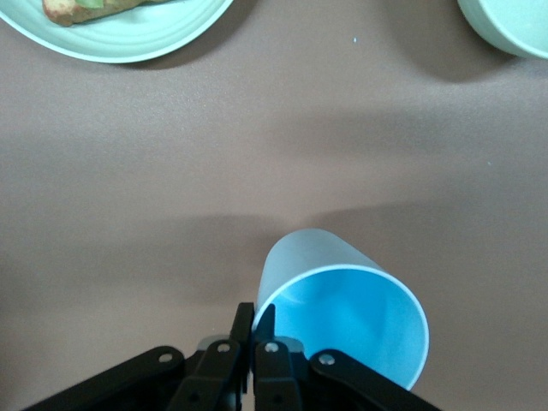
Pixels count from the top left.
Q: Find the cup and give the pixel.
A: (342, 312)
